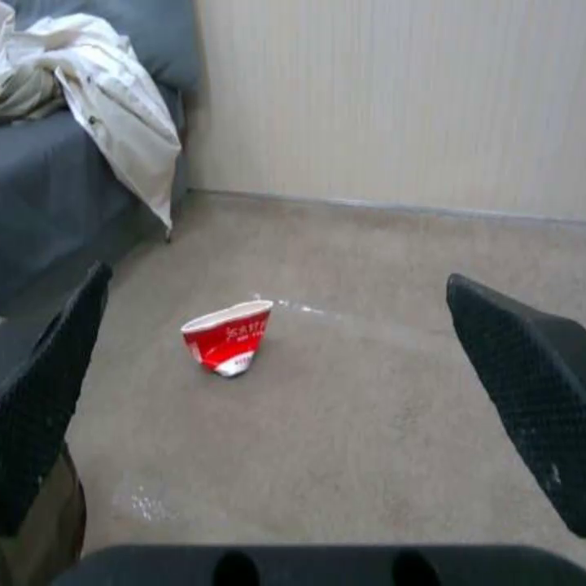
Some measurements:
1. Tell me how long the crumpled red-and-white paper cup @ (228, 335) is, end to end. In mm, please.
It's about 133 mm long.
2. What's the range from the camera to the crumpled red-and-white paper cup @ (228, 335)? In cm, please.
68.5 cm, roughly.
